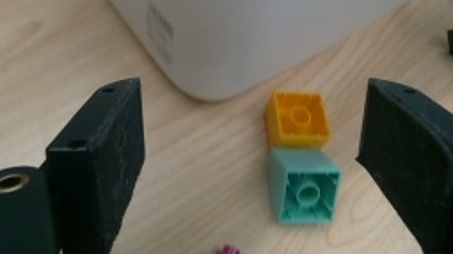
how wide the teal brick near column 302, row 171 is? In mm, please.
37 mm
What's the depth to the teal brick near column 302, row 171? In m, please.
0.202 m
